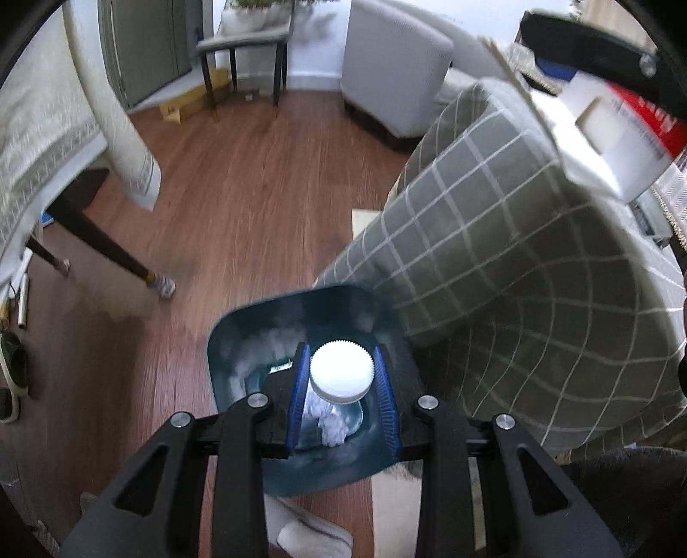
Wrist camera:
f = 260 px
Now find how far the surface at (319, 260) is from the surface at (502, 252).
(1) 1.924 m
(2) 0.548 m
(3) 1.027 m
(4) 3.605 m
2
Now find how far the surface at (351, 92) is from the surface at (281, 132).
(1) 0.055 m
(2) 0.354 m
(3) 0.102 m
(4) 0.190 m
2
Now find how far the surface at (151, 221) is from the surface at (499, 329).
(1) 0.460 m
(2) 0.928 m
2
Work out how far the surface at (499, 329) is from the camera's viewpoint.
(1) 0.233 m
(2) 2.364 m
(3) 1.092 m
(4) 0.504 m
1
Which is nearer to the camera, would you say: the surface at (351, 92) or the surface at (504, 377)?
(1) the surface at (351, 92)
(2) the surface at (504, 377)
2
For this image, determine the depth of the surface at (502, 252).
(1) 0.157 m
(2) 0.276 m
1
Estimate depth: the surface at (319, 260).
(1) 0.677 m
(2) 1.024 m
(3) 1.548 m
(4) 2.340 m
1
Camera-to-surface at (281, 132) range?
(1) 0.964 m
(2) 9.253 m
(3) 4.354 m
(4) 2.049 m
1
